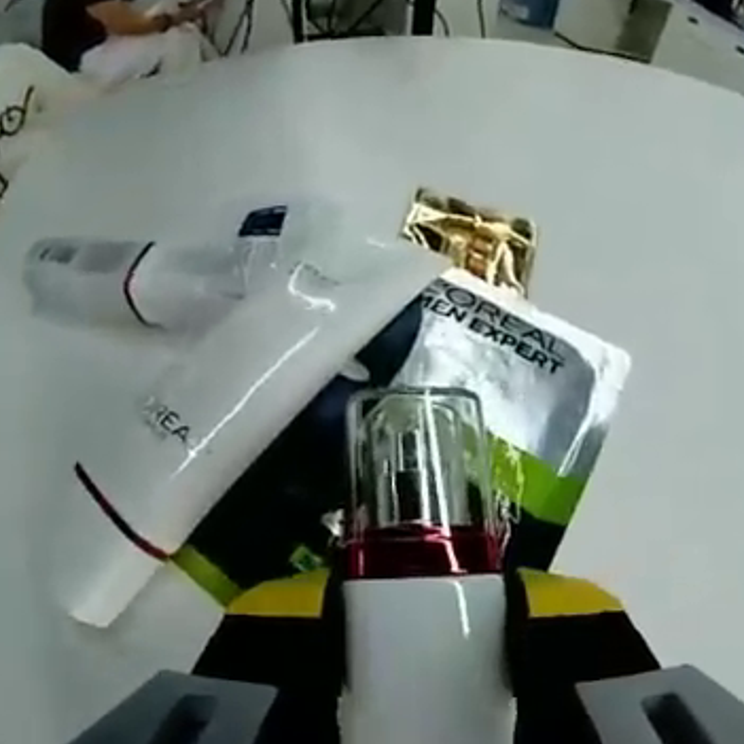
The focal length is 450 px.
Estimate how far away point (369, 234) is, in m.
0.205
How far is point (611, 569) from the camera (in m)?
0.136
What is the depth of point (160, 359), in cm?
16.1
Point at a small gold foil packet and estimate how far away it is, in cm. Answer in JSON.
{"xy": [486, 242], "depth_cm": 20.5}
